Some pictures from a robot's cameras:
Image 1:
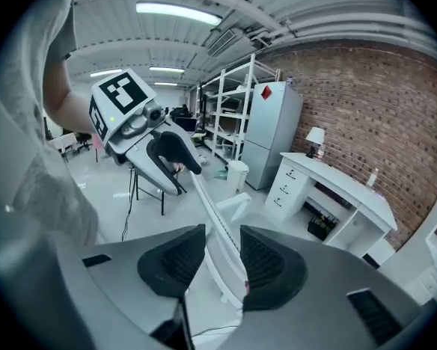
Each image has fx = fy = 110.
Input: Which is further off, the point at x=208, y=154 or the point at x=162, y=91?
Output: the point at x=162, y=91
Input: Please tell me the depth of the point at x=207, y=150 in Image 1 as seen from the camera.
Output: 309cm
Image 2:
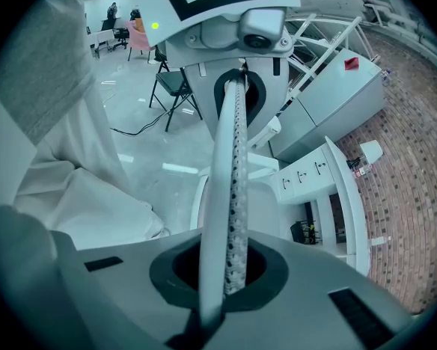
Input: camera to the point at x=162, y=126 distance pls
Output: 100cm
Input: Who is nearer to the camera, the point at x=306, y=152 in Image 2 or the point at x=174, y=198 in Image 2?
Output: the point at x=174, y=198 in Image 2
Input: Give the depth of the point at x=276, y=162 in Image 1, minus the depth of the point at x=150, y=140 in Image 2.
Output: 65cm
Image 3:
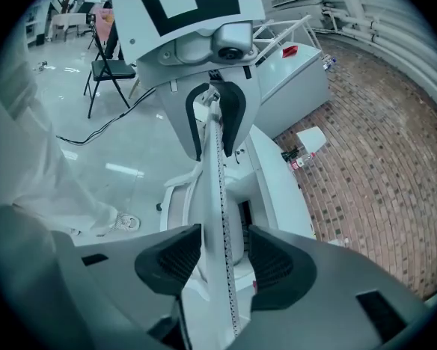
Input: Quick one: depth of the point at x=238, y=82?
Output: 8cm
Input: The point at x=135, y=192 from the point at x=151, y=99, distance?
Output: 122cm
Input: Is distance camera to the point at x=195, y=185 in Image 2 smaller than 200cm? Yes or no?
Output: yes
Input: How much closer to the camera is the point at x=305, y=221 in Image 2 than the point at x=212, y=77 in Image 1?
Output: 223cm
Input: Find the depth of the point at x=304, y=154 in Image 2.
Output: 129cm
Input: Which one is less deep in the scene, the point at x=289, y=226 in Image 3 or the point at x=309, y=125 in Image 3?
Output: the point at x=289, y=226 in Image 3
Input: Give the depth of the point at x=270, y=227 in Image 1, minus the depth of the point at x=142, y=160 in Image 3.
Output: 25cm
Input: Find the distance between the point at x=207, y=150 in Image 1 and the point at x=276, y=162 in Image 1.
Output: 200cm
